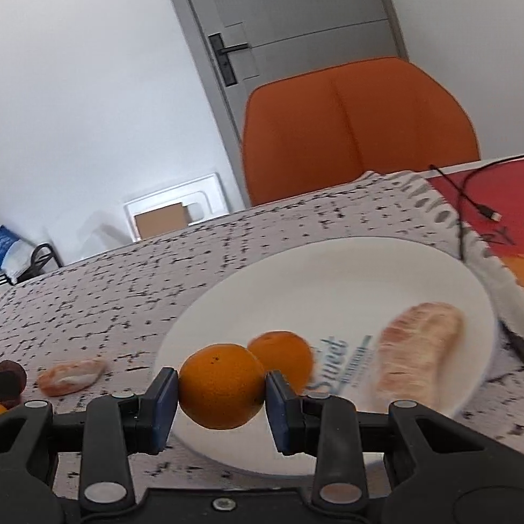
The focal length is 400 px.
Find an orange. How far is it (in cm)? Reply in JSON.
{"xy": [223, 388], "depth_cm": 11.9}
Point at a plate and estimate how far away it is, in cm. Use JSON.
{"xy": [336, 293], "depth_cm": 26.7}
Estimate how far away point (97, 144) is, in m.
1.651
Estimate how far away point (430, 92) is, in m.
0.552
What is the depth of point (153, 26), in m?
1.358
